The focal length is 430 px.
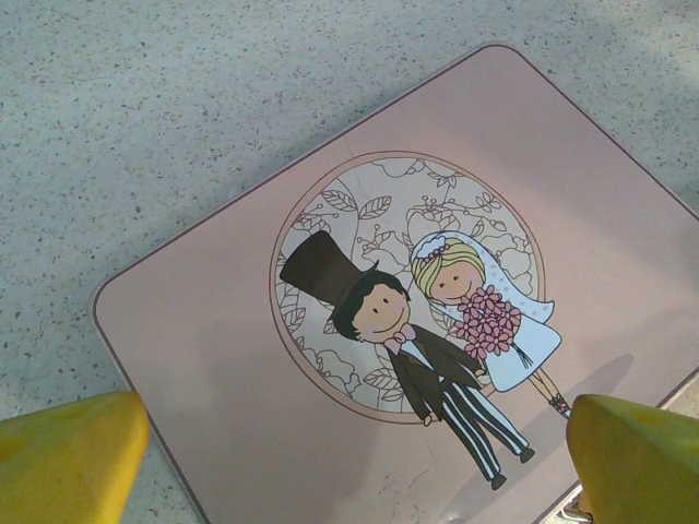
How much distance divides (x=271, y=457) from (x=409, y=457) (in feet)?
0.168

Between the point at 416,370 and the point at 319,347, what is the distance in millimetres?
40

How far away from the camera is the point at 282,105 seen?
310 millimetres

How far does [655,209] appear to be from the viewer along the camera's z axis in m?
0.191

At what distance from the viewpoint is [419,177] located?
0.195 m

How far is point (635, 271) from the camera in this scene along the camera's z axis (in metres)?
0.182

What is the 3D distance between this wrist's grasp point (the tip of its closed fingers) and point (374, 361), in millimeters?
76

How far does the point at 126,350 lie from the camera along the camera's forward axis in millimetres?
169

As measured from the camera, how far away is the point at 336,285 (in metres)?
0.178

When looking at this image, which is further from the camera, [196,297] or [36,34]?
[36,34]

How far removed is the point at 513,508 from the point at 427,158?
5.77 inches

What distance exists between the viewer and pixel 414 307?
176mm

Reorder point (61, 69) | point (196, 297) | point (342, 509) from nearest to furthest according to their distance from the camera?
point (342, 509), point (196, 297), point (61, 69)

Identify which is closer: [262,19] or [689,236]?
[689,236]

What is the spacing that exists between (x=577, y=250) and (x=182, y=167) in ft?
0.811

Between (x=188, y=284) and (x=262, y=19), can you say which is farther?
(x=262, y=19)

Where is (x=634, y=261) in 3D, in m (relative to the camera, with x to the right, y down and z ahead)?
(0.124, 0.000, 0.183)

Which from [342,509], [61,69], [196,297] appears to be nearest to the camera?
[342,509]

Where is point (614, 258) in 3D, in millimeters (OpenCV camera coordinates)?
(115, -1, 183)

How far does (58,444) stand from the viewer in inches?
2.66

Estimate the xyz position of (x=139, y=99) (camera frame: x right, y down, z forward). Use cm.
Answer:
(-15.5, -11.9, 31.0)

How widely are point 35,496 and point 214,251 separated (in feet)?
0.413

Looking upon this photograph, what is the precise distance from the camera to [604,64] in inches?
12.78

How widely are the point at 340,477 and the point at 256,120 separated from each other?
243mm

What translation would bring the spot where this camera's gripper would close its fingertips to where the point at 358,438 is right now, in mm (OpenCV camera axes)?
(2, 32, 67)

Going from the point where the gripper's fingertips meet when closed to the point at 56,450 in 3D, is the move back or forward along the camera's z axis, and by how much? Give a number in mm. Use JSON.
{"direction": "back", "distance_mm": 26}

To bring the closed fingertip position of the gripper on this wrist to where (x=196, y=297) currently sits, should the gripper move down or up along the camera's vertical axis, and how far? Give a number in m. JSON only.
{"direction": "up", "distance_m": 0.019}
